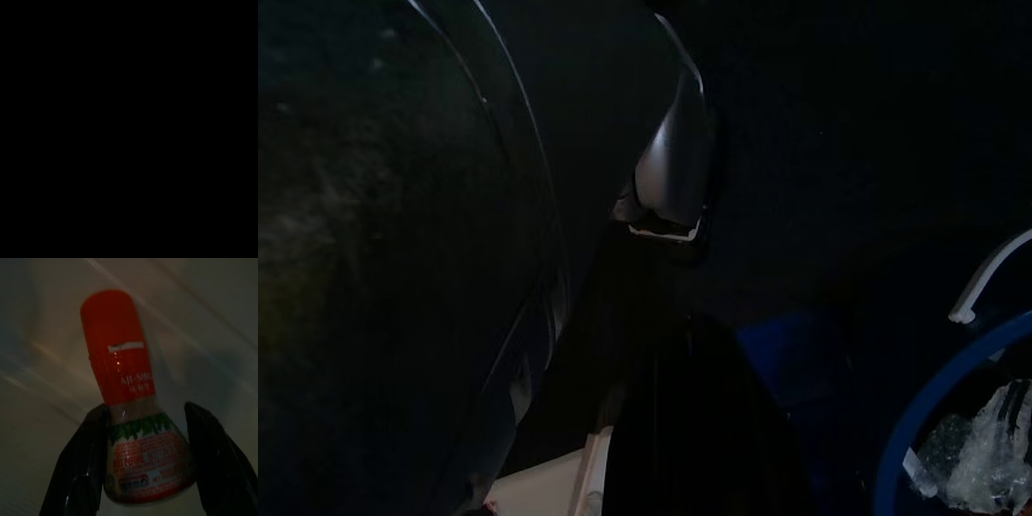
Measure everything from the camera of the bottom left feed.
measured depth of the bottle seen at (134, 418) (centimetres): 8.7
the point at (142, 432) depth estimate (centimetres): 8.3
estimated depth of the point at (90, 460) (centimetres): 6.9
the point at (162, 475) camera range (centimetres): 7.6
